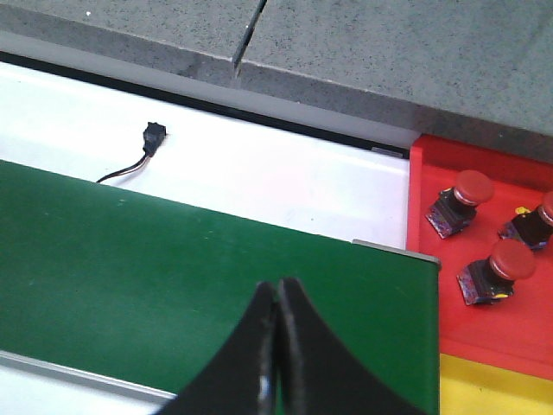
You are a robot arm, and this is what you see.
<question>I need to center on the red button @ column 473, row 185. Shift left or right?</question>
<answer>I'd say right.</answer>
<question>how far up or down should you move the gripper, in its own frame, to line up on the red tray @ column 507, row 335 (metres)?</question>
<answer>It's 0.193 metres down.</answer>
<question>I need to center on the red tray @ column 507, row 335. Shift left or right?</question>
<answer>I'd say right.</answer>
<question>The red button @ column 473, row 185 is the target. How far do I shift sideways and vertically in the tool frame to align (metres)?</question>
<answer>Move 0.189 metres right and 0.061 metres down.</answer>
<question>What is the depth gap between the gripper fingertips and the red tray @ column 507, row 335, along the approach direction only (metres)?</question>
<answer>About 0.233 metres along the axis.</answer>
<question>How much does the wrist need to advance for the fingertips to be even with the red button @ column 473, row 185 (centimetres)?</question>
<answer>Still 28.5 centimetres.</answer>
